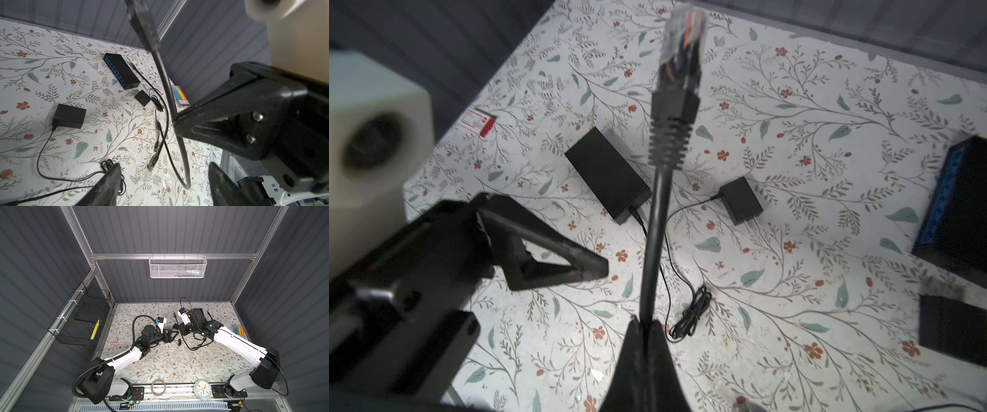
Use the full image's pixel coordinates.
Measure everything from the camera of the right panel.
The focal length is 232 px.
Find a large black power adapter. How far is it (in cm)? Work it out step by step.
Pixel: (606, 175)
Edge pixels: (577, 141), (637, 209)
Size in the image = √((637 - 577)² + (209 - 141)²) = 91 px
True size ≈ 14.2 cm
Distance from the camera = focal length × true size / size in the image = 232 × 14.2 / 91 = 36.2 cm
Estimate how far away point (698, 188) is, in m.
0.34
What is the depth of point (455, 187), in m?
0.43
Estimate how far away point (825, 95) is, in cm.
33.6
